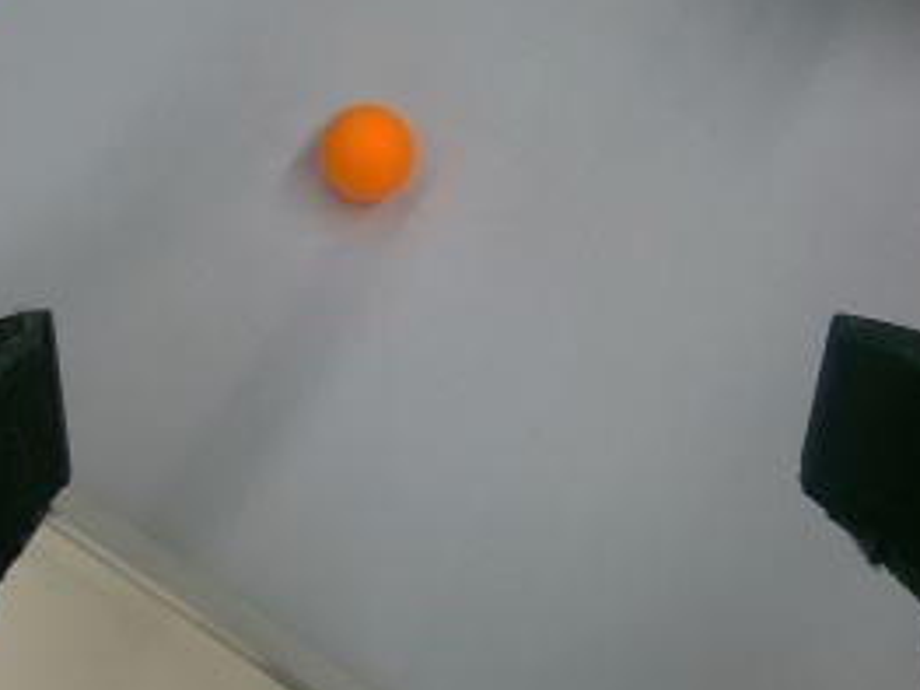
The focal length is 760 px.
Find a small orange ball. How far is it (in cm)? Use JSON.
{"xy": [365, 138], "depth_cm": 31.0}
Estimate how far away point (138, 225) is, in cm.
34.1
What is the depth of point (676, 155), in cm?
35.7
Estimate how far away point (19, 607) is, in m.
0.275
